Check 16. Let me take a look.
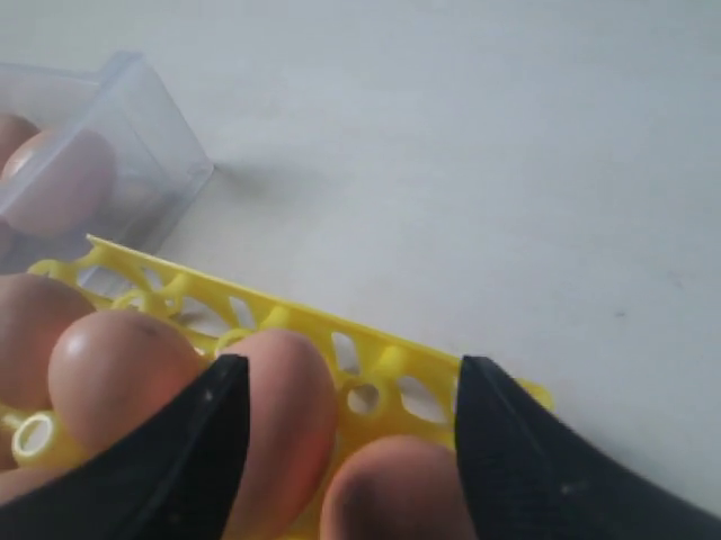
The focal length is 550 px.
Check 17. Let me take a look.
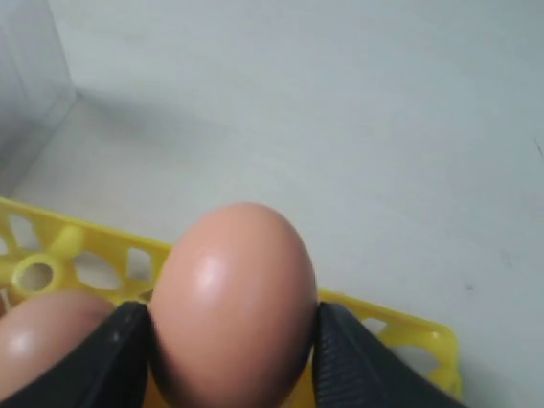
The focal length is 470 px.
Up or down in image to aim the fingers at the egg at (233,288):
Up.
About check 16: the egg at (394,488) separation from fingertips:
3 centimeters.
